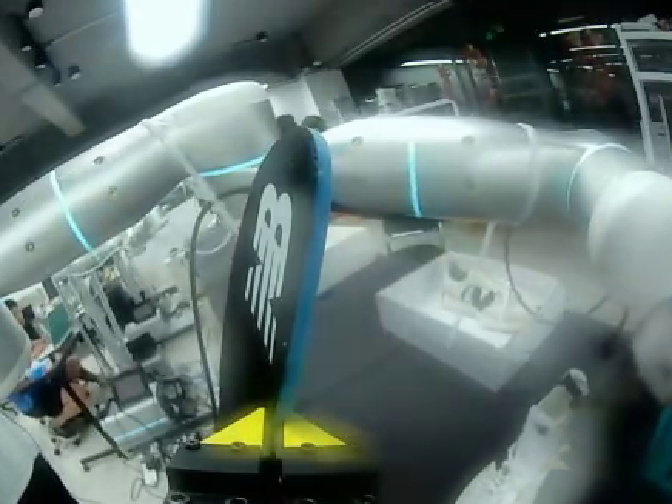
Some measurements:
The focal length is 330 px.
- what's the gap in depth from the spot at pixel (472, 63) to the spot at pixel (318, 104)
a) 2.1 meters b) 0.2 meters c) 1.0 meters d) 0.5 meters
- a)
- what's the gap in depth from the spot at pixel (329, 344) to the spot at pixel (87, 443)
a) 1.5 meters b) 3.1 meters c) 0.8 meters
- c)
- what's the gap in depth from the spot at pixel (512, 441) to the spot at pixel (456, 79)
a) 2.5 meters b) 1.6 meters
- a)
- I'd like to know the distance between the spot at pixel (108, 352) and the spot at pixel (87, 443).
a) 0.9 meters b) 1.6 meters c) 0.3 meters d) 0.5 meters
- a)
- Would you say the spot at pixel (108, 352) lies more than 1 meter from where the camera is?
a) Yes b) No
- a)
- Give me the direct distance from the spot at pixel (512, 441) to the spot at pixel (472, 63).
a) 5.2 meters b) 2.4 meters c) 3.5 meters d) 7.8 meters
- c)
- how far away is the spot at pixel (456, 79) from the spot at pixel (329, 344)
a) 3.2 meters b) 1.7 meters c) 6.1 meters d) 11.4 meters
- a)
